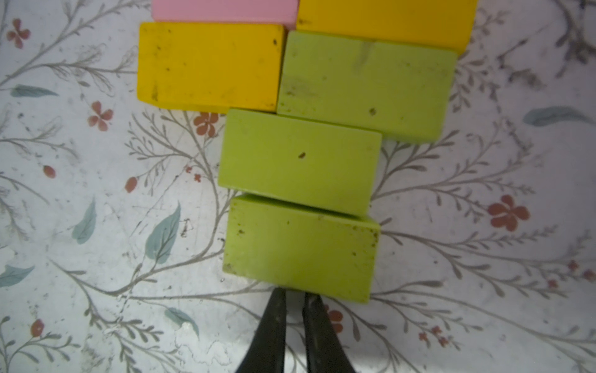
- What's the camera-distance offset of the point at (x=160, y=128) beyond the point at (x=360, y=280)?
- It's 23 mm farther away.
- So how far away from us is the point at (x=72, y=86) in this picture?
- The point at (x=72, y=86) sits about 109 mm away.
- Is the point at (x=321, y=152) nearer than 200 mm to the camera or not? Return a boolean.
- true
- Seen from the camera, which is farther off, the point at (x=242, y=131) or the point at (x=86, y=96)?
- The point at (x=86, y=96) sits farther back.
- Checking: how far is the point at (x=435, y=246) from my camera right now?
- The camera is 90 mm from the point at (x=435, y=246).
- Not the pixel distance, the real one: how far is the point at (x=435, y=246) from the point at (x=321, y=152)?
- Roughly 63 mm in a straight line.
